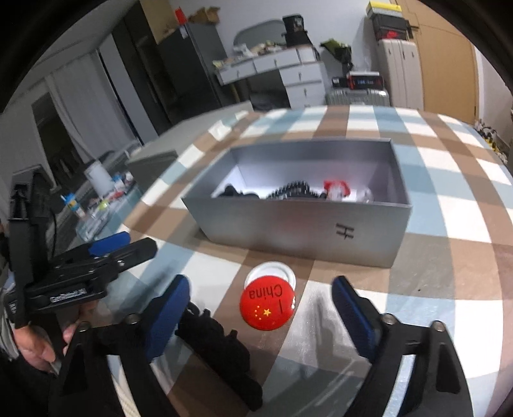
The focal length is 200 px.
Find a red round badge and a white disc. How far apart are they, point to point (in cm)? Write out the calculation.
Red round badge: at (267, 304), depth ≈ 13.4 cm
White disc: at (272, 271), depth ≈ 16.0 cm
Gap across the image ≈ 1.9 cm
Depth gap = 16.0 − 13.4 = 2.6 cm
Distance = √(gap across the image² + depth gap²) = √(1.9² + 2.6²) = 3.2 cm
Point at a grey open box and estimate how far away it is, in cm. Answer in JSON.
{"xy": [298, 231], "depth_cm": 14.0}
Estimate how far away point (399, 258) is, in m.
0.13
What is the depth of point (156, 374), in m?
0.11
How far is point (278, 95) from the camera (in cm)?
165.7
